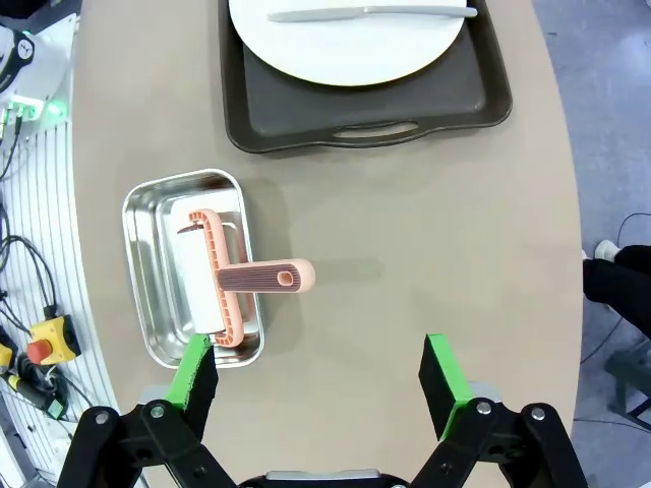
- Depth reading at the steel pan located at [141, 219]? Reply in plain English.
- Approximately 0.348 metres.
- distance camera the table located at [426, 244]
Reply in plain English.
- The table located at [426, 244] sits about 0.365 metres away.
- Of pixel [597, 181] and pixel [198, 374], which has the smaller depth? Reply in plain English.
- Pixel [198, 374].
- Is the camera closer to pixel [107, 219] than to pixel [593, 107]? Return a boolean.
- True
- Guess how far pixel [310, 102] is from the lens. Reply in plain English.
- The camera is 0.358 metres from pixel [310, 102].
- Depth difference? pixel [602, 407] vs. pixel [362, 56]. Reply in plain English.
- Pixel [602, 407] sits 0.821 metres further back.
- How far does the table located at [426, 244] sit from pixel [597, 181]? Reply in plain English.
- ~1.263 metres
